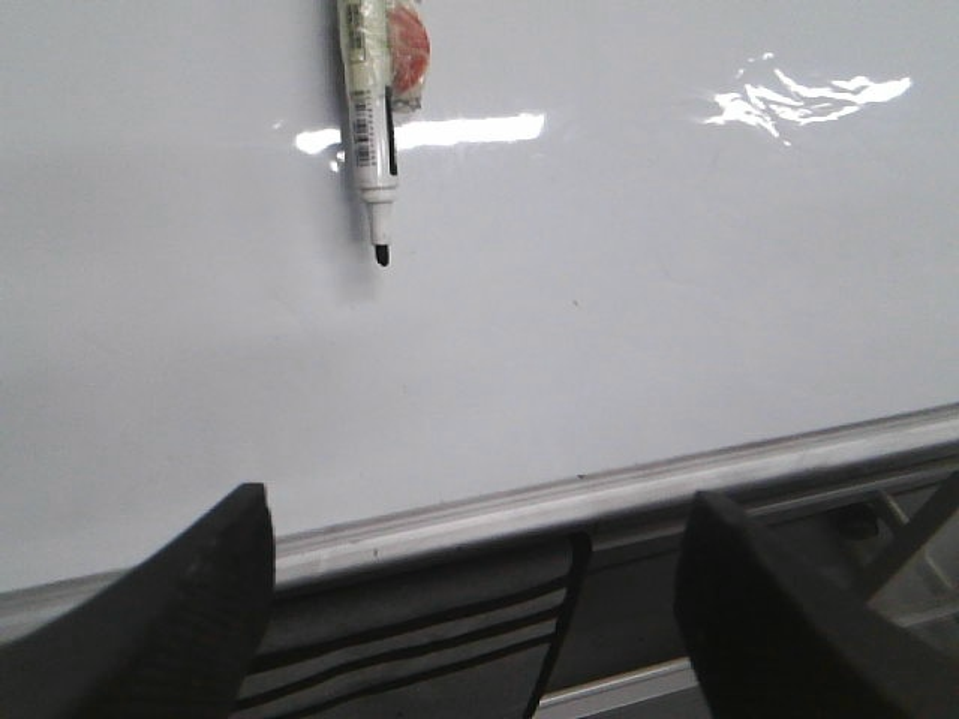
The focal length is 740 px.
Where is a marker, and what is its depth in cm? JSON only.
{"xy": [364, 29], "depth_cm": 23.3}
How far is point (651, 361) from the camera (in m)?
0.31
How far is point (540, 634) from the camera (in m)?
0.48
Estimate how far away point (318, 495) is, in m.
0.29
